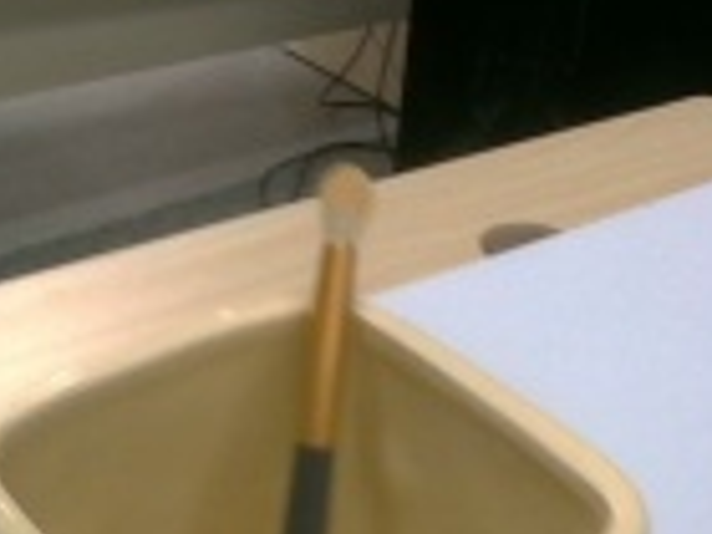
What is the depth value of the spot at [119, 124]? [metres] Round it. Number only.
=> 1.80
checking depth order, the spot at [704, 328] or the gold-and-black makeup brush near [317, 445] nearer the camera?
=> gold-and-black makeup brush near [317, 445]
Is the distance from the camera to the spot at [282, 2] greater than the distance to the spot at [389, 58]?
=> No
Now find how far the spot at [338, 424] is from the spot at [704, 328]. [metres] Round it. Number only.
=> 0.26
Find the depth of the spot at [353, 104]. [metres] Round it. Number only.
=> 2.12
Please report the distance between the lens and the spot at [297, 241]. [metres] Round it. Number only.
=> 0.48
